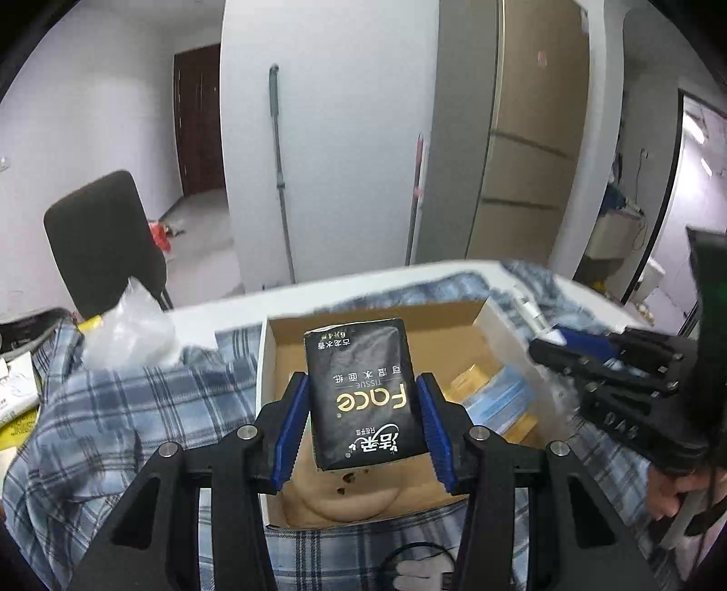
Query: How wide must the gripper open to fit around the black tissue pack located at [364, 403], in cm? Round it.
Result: 4 cm
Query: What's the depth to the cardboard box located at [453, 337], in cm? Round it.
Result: 30 cm
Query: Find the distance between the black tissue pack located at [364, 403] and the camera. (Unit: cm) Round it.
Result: 11 cm
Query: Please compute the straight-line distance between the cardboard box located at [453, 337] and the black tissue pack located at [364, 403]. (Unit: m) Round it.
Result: 0.21 m
